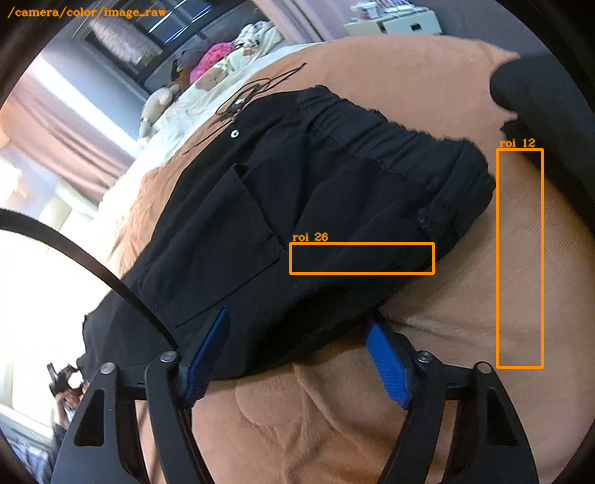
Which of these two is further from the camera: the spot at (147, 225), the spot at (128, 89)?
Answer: spot at (128, 89)
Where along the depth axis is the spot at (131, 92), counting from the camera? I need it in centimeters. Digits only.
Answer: 112.3
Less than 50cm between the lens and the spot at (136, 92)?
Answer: No.
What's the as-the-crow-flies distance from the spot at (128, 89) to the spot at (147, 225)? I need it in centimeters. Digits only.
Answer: 167.6
